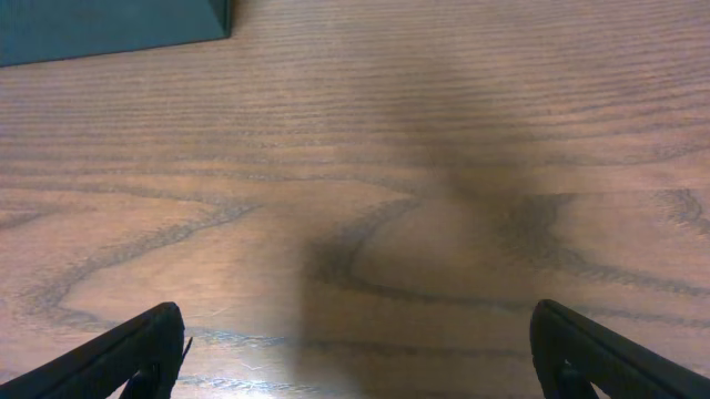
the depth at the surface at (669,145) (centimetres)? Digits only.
18.4

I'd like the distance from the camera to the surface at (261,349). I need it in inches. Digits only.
6.3

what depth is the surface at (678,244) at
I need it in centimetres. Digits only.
16.7

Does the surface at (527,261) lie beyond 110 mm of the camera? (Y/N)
Y.

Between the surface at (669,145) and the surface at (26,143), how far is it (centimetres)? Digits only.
35.2

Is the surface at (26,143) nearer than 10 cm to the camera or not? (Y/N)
N.

